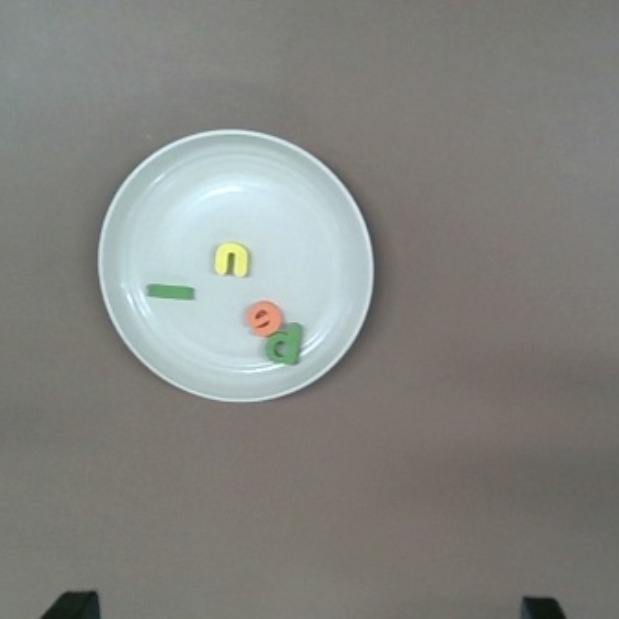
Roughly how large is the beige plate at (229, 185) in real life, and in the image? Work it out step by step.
Real size ~ 20.0 cm
Edges: (98, 267), (374, 267)
Apparent size = 374 - 98 = 276 px
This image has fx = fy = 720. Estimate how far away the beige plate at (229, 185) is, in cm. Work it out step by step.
Depth = focal length * real size / apparent size = 720 * 20.0 / 276 = 52.2 cm
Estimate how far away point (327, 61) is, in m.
0.51
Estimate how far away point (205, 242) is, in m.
0.53
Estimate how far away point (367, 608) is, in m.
0.62
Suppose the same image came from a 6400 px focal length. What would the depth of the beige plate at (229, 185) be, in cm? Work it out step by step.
Depth = focal length * real size / apparent size = 6400 * 20.0 / 276 = 463.8 cm
